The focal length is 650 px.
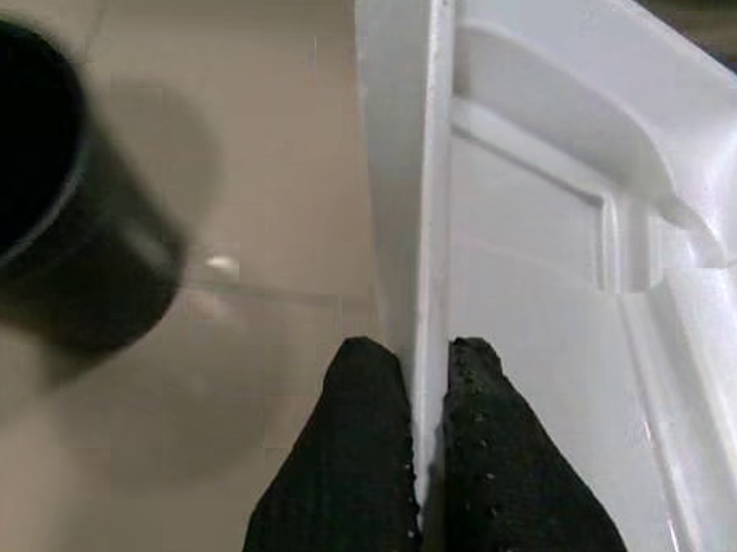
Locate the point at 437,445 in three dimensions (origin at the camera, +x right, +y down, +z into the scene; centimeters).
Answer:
(0.8, 2.0, 7.4)

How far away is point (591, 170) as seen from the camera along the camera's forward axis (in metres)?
0.19

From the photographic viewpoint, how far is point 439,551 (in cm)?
7.0

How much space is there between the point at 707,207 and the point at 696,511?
0.10 metres

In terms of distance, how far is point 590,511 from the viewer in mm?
61

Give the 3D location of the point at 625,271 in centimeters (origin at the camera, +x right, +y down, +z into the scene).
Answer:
(7.4, -0.1, 18.5)

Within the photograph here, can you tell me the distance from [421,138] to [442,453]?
49 mm

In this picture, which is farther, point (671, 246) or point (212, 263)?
point (212, 263)

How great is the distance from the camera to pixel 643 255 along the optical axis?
189mm

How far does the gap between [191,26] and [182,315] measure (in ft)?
1.29

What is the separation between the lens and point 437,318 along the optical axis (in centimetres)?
8.3

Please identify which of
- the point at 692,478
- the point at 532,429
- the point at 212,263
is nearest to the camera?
the point at 532,429

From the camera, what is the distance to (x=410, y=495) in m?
0.06

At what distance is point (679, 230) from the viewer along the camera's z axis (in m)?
0.20

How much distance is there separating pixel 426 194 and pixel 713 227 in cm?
14.4

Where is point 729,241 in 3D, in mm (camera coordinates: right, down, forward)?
(111, -11, 196)

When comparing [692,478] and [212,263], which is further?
[212,263]

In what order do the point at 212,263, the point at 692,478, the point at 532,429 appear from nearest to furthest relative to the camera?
the point at 532,429, the point at 692,478, the point at 212,263

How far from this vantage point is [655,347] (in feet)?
0.57

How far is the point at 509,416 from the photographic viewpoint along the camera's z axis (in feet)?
0.23

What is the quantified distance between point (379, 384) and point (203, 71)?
83.6cm
